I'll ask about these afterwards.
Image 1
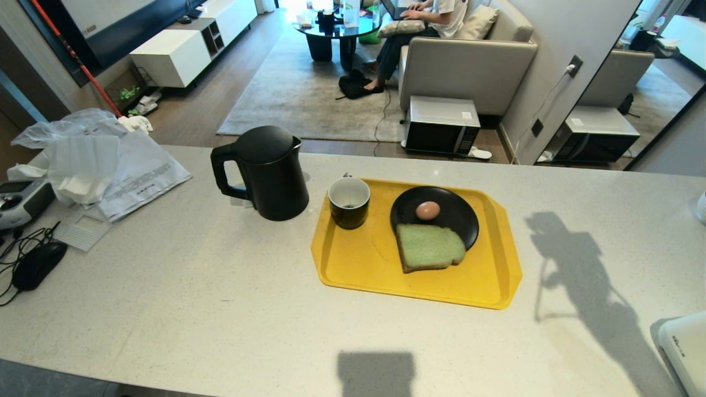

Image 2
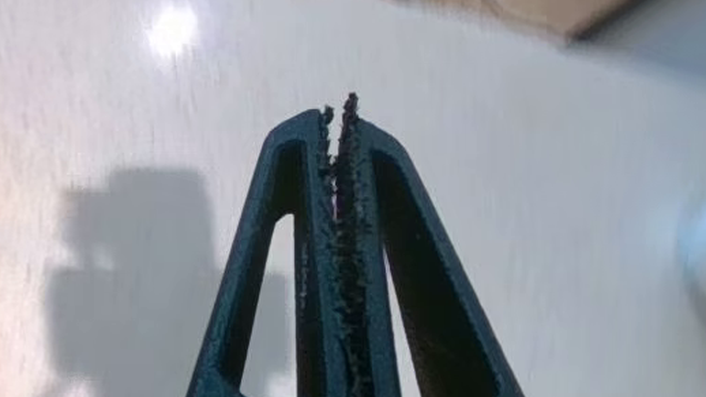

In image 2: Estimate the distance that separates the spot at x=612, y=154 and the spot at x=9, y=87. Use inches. approx 17.2in
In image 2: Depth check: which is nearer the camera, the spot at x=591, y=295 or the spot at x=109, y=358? Closer: the spot at x=109, y=358
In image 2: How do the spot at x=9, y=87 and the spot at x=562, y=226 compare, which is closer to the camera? The spot at x=9, y=87 sits closer.
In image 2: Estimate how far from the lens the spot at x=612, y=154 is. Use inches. Roughly 26.9in.
